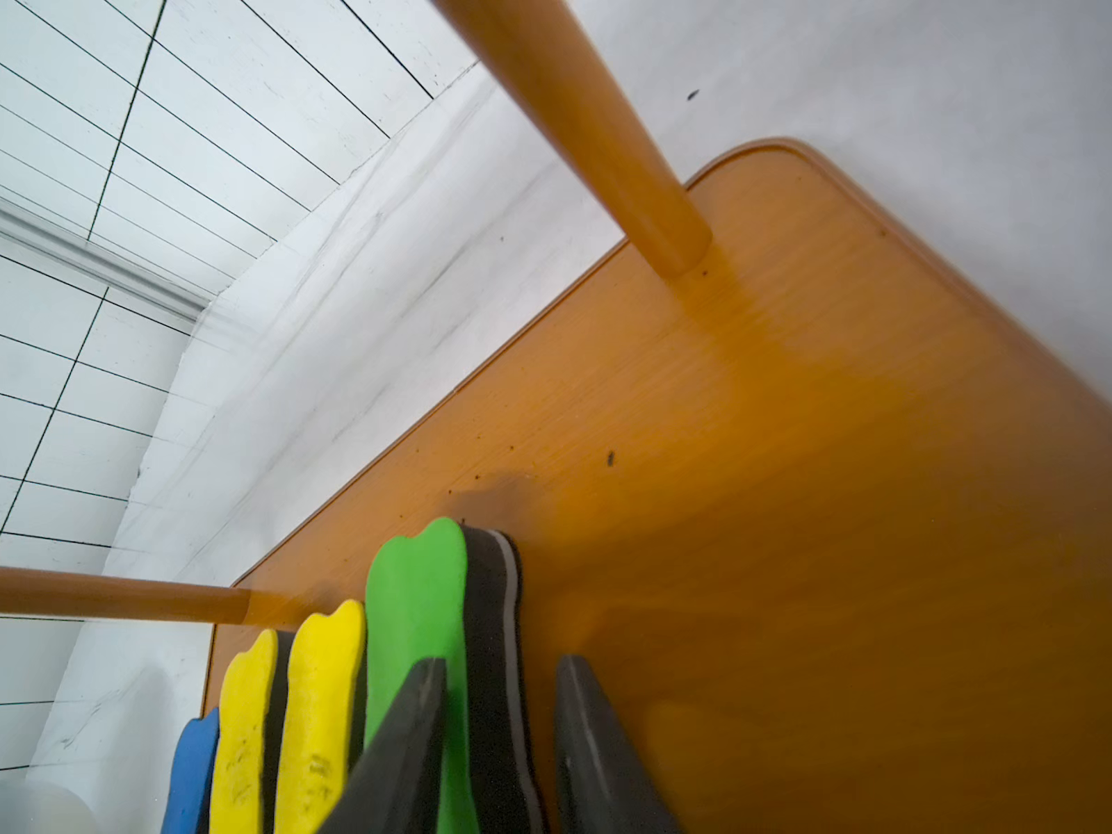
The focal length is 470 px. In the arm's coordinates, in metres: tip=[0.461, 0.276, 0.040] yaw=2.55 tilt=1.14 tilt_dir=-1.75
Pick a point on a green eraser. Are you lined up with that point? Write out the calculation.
Green eraser: at (413, 614)
Going straight down, the gripper lands at: (503, 683)
Offset right in the picture ≈ -0.019 m
Offset up in the picture ≈ 0.012 m
Picture right, in the arm's axes = (cos(yaw), sin(yaw)) = (cos(2.55), sin(2.55)) = (-0.830, 0.558)
Picture up, in the arm's axes = (-sin(yaw), cos(yaw)) = (-0.558, -0.830)
Move = offset right × picture right + offset up × picture up = -0.019 × (-0.830, 0.558) + 0.012 × (-0.558, -0.830) = (0.009, -0.021) m
Target = tip + move = (0.461, 0.276) + (0.009, -0.021) = (0.470, 0.255) m
Length of the move = √(0.009² + (-0.021)²) = 0.023 m
Lined up (within 0.02 m)? 0.023 ≥ 0.02, so no
